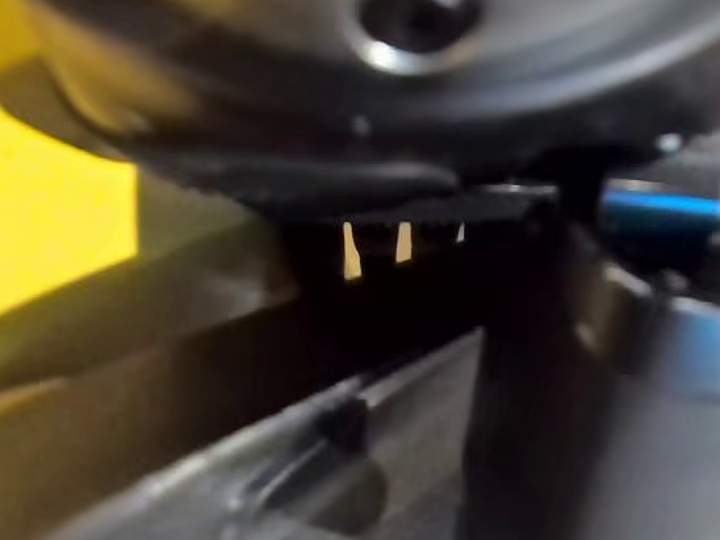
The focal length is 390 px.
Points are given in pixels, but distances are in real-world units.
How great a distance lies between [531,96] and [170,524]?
87 mm

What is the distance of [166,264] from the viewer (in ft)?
0.267

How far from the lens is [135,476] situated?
0.065 metres

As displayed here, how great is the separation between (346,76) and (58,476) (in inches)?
2.87

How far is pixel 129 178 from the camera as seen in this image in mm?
78

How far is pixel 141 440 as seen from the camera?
0.069 meters

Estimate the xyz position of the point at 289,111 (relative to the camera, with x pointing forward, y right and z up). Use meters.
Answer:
(0.050, -0.008, 0.019)

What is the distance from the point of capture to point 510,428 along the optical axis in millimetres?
58

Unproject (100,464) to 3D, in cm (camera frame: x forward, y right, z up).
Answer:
(6.5, -4.2, -3.1)

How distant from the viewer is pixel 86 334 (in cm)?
7.4

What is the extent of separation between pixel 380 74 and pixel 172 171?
0.034 meters

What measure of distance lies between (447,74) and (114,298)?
71mm

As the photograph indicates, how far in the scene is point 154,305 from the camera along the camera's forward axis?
79 mm

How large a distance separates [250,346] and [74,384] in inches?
1.14

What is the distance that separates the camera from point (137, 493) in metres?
0.064

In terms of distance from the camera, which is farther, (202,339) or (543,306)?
(202,339)

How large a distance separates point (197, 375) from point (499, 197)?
63 mm

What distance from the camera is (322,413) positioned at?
73mm

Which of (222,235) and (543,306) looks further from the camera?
(222,235)

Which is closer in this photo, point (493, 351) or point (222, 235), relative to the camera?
point (493, 351)

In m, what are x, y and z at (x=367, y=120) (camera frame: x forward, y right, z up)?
(0.049, 0.001, 0.018)
